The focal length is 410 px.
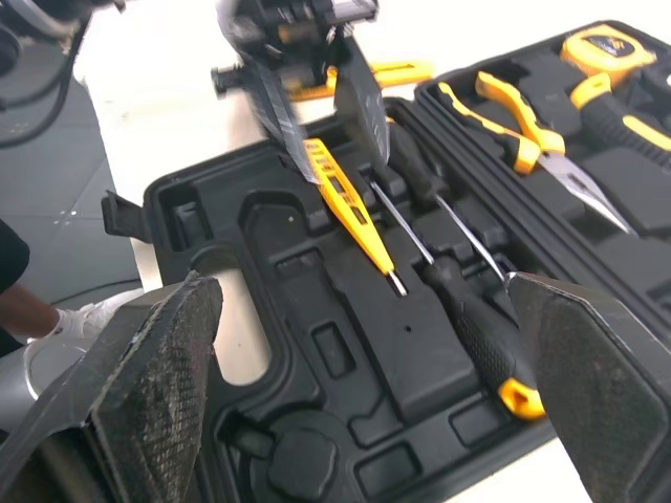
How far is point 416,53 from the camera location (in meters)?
0.372

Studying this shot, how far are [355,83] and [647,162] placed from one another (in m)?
0.172

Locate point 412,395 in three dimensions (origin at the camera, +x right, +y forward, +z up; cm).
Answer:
(3.5, 17.9, -6.2)

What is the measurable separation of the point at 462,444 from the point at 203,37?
445 mm

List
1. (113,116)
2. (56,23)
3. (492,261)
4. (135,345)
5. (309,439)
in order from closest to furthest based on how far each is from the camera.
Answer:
1. (135,345)
2. (309,439)
3. (492,261)
4. (56,23)
5. (113,116)

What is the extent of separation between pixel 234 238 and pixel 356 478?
138 mm

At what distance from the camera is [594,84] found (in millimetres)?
273

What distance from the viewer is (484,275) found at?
0.699ft

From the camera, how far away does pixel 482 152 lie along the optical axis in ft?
0.817

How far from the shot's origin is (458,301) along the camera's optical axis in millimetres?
199

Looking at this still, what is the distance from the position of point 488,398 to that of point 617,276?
8.7 centimetres

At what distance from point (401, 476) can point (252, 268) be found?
122mm

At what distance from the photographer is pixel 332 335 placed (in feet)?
0.681

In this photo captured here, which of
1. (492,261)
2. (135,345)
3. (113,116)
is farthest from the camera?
(113,116)

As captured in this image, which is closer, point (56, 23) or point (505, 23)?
point (56, 23)

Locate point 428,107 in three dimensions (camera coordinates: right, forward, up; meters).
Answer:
(0.066, 0.281, 0.098)

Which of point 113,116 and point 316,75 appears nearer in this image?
point 316,75

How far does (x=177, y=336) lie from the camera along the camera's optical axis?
0.073 meters

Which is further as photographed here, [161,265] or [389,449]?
[161,265]

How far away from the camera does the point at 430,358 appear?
0.188 metres

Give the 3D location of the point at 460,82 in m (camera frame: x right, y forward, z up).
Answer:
(0.094, 0.300, 0.123)

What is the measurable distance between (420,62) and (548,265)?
228 millimetres

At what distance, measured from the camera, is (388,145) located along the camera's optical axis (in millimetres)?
198
